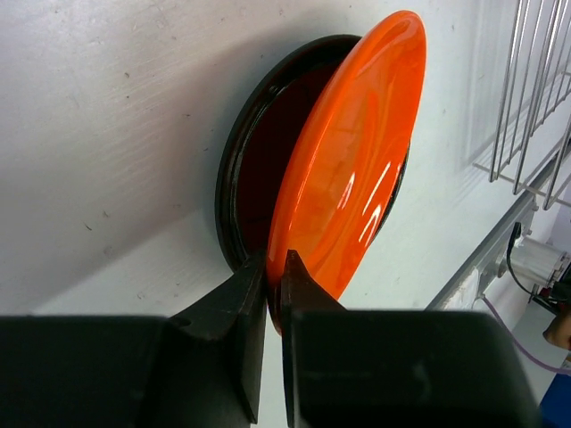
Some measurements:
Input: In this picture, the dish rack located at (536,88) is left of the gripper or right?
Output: right
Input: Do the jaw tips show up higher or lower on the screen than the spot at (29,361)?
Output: higher
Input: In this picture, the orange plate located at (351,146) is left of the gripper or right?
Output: right
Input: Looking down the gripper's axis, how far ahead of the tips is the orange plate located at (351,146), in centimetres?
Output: 6.7
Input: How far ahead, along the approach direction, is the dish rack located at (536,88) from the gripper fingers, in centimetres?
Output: 29.7
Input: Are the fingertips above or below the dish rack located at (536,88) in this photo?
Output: below
